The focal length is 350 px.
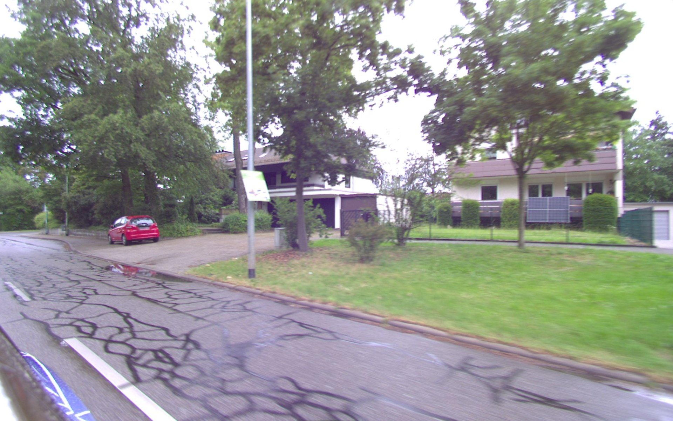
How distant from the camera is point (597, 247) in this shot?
34.8 feet

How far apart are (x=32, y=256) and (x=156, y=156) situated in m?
7.00

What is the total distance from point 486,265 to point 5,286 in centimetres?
1101

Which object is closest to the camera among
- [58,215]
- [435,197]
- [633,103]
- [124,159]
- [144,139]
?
[633,103]

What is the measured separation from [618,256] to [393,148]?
269 inches

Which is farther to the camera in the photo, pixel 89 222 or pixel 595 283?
pixel 89 222

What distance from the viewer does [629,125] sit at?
917 centimetres

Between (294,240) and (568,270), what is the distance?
828 centimetres

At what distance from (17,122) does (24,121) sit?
65 centimetres

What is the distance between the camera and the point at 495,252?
10295 mm

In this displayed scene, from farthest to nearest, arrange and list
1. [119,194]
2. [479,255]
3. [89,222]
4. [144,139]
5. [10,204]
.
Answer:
[10,204]
[89,222]
[119,194]
[144,139]
[479,255]

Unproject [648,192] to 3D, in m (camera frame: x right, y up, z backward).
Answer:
(33.69, 1.75, -37.17)

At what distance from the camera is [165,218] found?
2272cm

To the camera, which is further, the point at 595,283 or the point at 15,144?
the point at 15,144

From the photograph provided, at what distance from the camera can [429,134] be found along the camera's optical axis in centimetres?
1104

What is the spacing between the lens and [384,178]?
1272cm

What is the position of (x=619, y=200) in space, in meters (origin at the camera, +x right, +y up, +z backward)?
(16.99, 0.49, -20.61)

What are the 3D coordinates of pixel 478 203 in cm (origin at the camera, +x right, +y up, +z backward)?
(1032, 37, -2446)

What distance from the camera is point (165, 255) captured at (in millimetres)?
13954

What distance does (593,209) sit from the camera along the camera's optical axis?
2037cm

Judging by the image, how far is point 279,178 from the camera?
119 ft

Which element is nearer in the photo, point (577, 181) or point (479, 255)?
point (479, 255)

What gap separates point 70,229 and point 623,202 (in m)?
43.1
